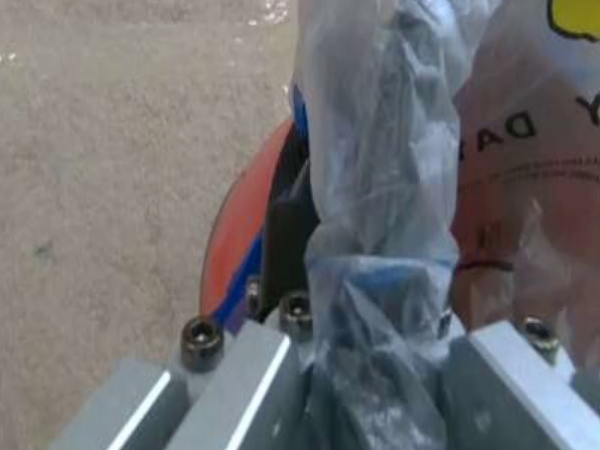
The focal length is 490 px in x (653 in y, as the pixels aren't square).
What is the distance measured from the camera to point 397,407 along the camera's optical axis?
9.0cm

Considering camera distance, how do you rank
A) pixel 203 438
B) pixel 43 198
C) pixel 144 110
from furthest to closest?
pixel 144 110, pixel 43 198, pixel 203 438

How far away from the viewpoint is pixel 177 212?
0.42 meters

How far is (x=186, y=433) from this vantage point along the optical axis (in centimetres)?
7.3

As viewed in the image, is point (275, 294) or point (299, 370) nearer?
point (299, 370)

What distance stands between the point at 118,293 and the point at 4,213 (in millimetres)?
98

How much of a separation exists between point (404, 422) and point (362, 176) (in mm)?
35

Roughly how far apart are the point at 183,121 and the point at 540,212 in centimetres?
30.6

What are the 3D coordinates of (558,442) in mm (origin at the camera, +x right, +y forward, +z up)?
(36, 70, -23)

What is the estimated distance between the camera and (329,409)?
9.3 centimetres

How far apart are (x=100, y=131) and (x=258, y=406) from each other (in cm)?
37.5

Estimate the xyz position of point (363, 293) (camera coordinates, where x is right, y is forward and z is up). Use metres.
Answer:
(0.012, 0.091, -0.009)

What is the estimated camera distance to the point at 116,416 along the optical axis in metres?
0.08

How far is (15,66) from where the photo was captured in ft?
1.28

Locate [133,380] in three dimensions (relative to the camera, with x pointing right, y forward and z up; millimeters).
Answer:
(-28, 83, -20)

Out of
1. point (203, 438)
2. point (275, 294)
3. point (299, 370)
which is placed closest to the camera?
point (203, 438)

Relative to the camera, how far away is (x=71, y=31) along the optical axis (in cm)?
41.1

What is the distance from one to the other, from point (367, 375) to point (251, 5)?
1.411ft

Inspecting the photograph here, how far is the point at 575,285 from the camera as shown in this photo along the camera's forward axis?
0.701ft

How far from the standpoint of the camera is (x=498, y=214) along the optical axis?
23.3 centimetres

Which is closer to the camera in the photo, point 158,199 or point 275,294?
point 275,294

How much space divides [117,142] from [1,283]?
120 mm

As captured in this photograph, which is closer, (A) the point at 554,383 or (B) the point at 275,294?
(A) the point at 554,383
